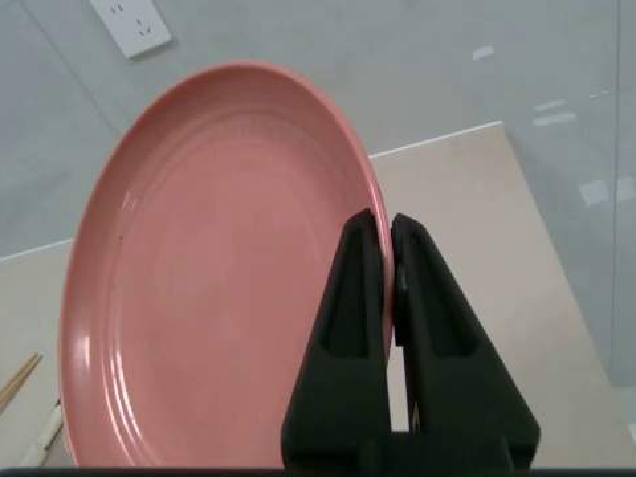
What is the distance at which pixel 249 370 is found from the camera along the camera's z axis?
15.5cm

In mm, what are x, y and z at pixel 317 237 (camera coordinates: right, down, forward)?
(0, 0, 144)

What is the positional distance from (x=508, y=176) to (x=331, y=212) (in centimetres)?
44.8

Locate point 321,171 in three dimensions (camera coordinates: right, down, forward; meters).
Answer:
(0.001, -0.022, 0.142)

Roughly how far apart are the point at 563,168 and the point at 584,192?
0.07 metres

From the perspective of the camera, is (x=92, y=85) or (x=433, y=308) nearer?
(x=433, y=308)

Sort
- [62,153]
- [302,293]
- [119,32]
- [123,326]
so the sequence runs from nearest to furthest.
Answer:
[302,293]
[123,326]
[119,32]
[62,153]

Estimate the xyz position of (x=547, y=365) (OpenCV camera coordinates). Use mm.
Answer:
(178, 99, 318)

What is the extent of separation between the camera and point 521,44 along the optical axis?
22.35 inches

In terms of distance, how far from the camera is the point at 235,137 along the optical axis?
0.17 metres

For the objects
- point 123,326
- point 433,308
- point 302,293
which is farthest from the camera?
point 123,326

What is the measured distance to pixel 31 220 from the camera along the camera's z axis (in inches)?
37.02

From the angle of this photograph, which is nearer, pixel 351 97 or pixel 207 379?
pixel 207 379

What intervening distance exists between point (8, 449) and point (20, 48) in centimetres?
56.1

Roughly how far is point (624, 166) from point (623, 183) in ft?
0.11

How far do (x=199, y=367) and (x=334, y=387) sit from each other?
11.3cm

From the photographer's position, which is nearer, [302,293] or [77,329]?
[302,293]

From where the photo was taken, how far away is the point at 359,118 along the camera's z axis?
2.199 ft

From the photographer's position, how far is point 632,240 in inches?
29.19

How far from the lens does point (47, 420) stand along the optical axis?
52.4 cm

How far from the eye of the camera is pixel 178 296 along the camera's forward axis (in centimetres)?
18.2

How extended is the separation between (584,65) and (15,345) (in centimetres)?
95.2

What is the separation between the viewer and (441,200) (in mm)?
533
